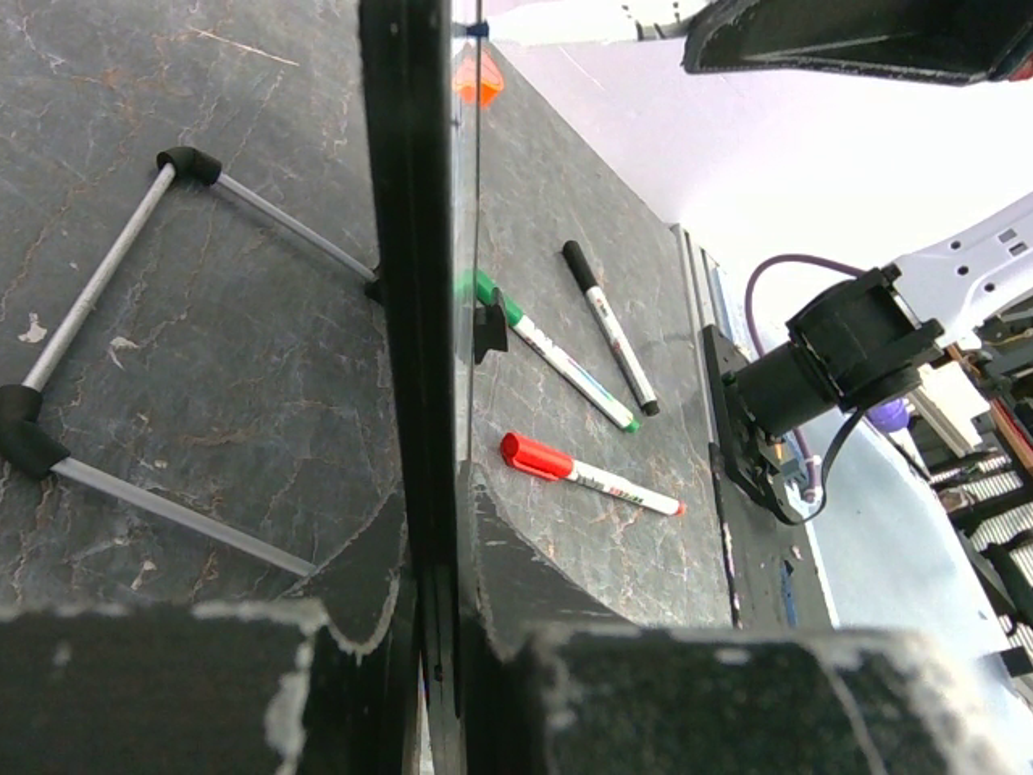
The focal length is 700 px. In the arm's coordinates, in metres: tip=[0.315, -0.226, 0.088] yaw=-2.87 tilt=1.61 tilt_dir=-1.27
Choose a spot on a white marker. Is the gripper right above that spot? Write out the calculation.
White marker: pixel (573, 257)
Going straight down, the gripper lands at: (261, 615)
Gap right in the image ≈ 0.184 m
Gap up in the image ≈ 0.322 m
Image right, in the arm's axes = (cos(yaw), sin(yaw)) = (cos(-2.87), sin(-2.87)) = (-0.963, -0.268)
Image up, in the arm's axes = (-sin(yaw), cos(yaw)) = (0.268, -0.963)
Move = gap right × image right + gap up × image up = 0.184 × (-0.963, -0.268) + 0.322 × (0.268, -0.963) = (-0.091, -0.359) m
Goal = tip + move = (0.315, -0.226) + (-0.091, -0.359) = (0.224, -0.585) m
Distance to move = √((-0.091)² + (-0.359)²) = 0.370 m
Lined up (within 0.02 m)? 0.370 ≥ 0.02, so no
